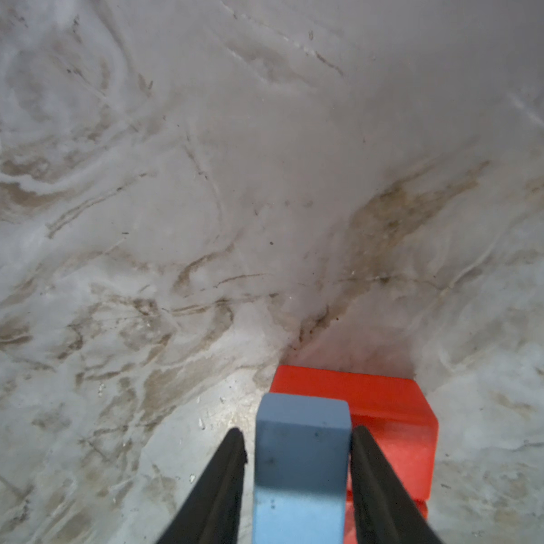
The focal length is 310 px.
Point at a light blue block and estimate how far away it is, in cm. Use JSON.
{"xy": [303, 425], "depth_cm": 9.0}
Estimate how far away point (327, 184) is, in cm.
12.3
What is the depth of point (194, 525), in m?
0.06
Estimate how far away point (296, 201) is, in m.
0.12
